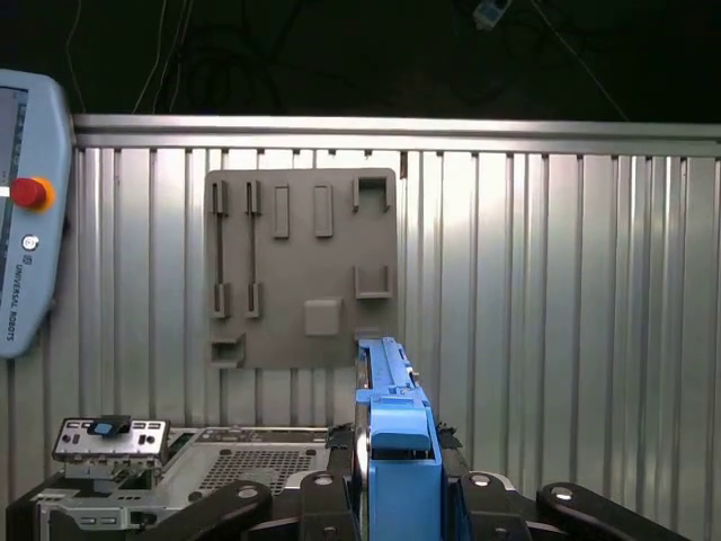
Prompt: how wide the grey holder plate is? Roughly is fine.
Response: Roughly 21 cm.

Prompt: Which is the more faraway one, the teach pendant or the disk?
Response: The teach pendant.

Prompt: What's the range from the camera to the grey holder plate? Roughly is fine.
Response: Roughly 49 cm.

